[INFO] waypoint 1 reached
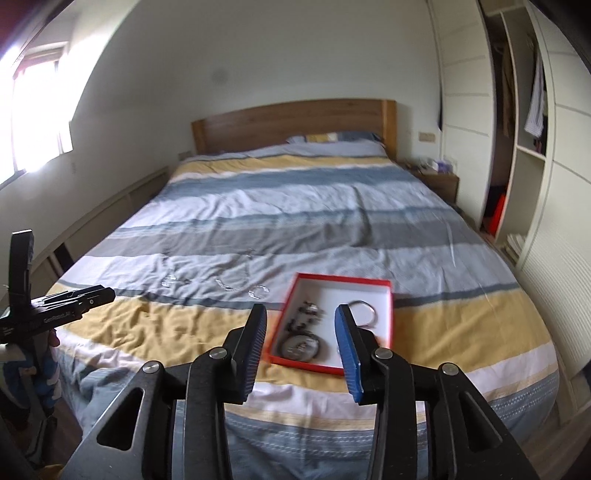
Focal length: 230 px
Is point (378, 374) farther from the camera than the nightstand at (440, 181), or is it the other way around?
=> the nightstand at (440, 181)
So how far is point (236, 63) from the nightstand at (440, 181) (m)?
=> 2.05 m
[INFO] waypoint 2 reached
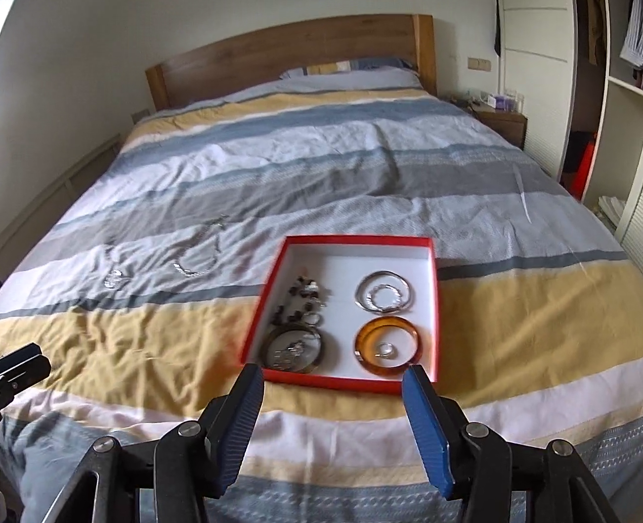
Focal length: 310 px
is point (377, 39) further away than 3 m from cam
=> no
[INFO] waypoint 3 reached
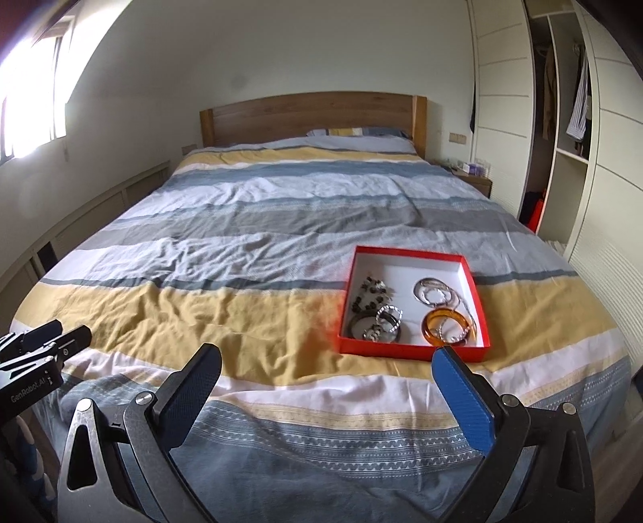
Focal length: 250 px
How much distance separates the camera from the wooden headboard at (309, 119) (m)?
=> 1.65 m
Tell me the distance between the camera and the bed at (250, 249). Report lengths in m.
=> 0.52 m
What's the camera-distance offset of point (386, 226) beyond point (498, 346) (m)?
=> 0.27 m
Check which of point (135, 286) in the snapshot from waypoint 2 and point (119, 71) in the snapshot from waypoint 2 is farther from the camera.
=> point (119, 71) in the snapshot from waypoint 2
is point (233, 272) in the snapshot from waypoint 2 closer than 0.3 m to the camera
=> no
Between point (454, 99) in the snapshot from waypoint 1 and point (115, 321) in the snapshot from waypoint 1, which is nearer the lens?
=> point (115, 321) in the snapshot from waypoint 1
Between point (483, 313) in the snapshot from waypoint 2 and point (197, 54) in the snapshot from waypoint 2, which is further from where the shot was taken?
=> point (197, 54) in the snapshot from waypoint 2
